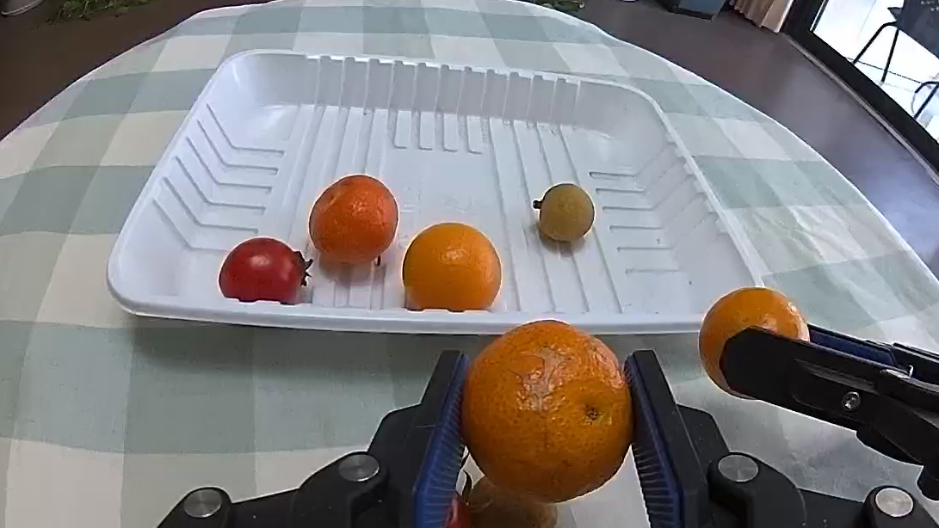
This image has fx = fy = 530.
Of the two, the red tomato and the brown fruit at <512, 516>, the farther is the red tomato.
Width-wise, the rough-skinned mandarin comes in at 0.035 m.
To fit around the small brownish fruit at <565, 212>, the fingers should spread 0.029 m.
Relative to the camera, the small brownish fruit at <565, 212> sits at a depth of 0.253 m.
Straight-line distance, the small brownish fruit at <565, 212> to the white tray at <159, 284>: 0.187 m.
